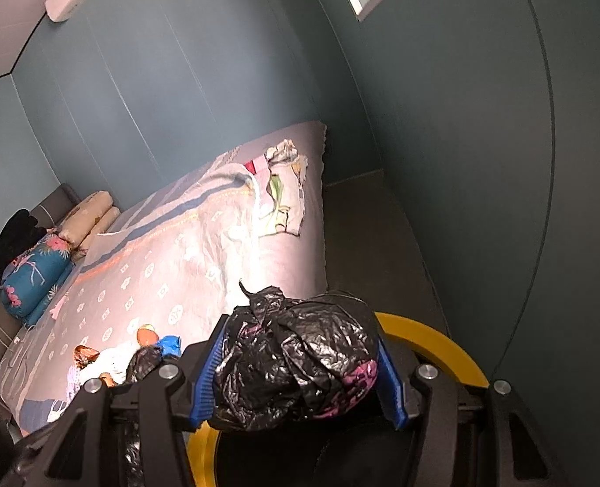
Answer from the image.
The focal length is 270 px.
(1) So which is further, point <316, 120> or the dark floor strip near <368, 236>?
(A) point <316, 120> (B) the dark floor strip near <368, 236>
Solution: A
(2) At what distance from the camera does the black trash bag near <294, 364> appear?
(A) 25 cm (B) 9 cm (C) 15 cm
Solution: B
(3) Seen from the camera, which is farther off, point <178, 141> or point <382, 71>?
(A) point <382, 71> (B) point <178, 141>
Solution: B
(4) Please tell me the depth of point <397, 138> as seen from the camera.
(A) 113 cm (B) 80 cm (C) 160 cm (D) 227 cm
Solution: B
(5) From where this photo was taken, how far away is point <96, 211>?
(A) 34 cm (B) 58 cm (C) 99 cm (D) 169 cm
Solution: D
